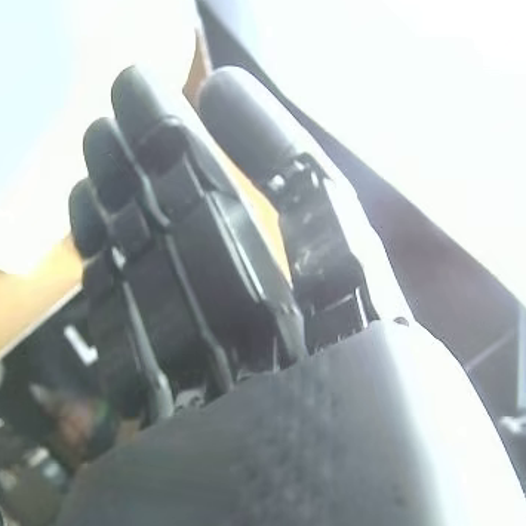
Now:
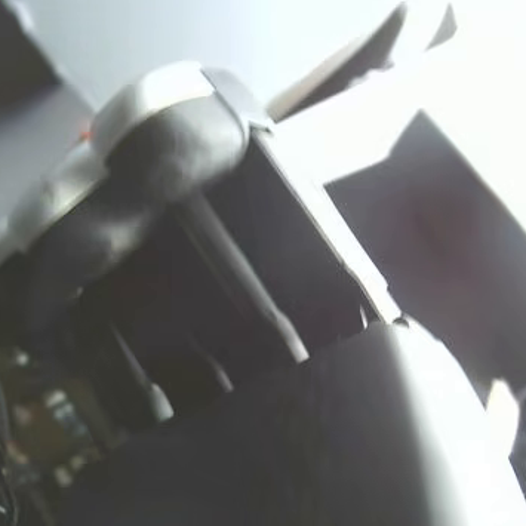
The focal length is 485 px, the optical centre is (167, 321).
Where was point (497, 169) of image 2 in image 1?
[382, 162]
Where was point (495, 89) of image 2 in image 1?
[360, 86]
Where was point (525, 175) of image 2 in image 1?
[408, 163]
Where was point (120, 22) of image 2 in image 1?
out of view
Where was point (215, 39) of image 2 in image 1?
out of view
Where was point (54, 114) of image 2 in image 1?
out of view
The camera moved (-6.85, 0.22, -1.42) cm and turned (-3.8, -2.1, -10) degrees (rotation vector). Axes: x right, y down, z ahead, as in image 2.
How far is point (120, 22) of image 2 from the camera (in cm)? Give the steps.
In image 1: out of view, so can't triangulate
Depth ≈ 20.2 cm
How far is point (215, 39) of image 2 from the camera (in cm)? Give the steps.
In image 1: out of view, so can't triangulate
Depth ≈ 19.4 cm
